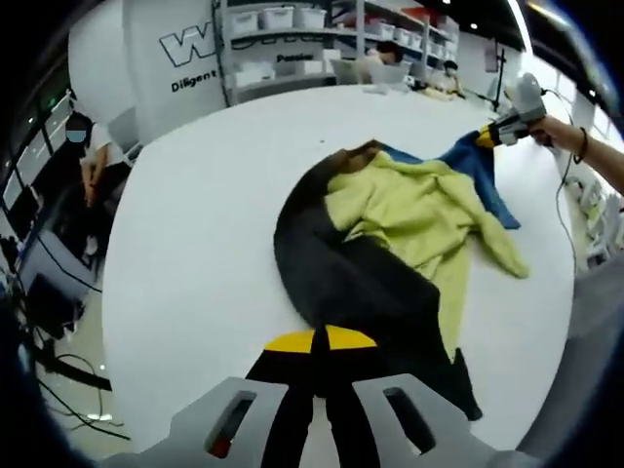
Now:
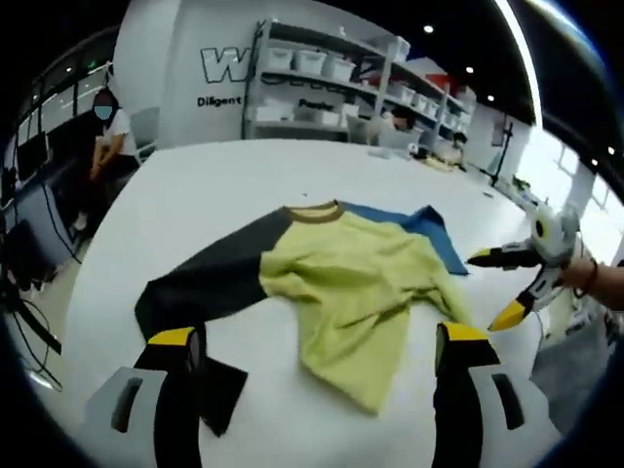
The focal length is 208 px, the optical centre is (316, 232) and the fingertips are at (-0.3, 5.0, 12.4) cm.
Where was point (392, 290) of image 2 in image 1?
[450, 228]
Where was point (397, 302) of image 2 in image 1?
[457, 240]
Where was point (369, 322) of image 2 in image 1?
[432, 264]
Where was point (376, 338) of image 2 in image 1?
[442, 279]
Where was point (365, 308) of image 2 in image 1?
[428, 251]
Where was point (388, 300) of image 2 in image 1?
[449, 239]
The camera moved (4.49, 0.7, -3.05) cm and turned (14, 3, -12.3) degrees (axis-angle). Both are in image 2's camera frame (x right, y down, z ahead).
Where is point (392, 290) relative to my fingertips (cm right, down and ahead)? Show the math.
In image 1: (450, 228)
Lens distortion: too large to triangulate
Estimated depth ≈ 24.0 cm
Right of the camera ≈ 9.5 cm
Down from the camera ≈ 7.1 cm
From the fingertips = (right, down, depth) − fingertips = (9.5, 7.1, 24.0) − (-0.3, 5.0, 12.4) = (9.8, 2.1, 11.6) cm
Between the fingers? no
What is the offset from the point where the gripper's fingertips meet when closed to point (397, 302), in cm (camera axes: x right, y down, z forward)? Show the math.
In image 1: (457, 240)
Lens distortion: too large to triangulate
Estimated depth ≈ 22.6 cm
Right of the camera ≈ 9.7 cm
Down from the camera ≈ 8.4 cm
From the fingertips = (right, down, depth) − fingertips = (9.7, 8.4, 22.6) − (-0.3, 5.0, 12.4) = (10.0, 3.4, 10.2) cm
Between the fingers? no
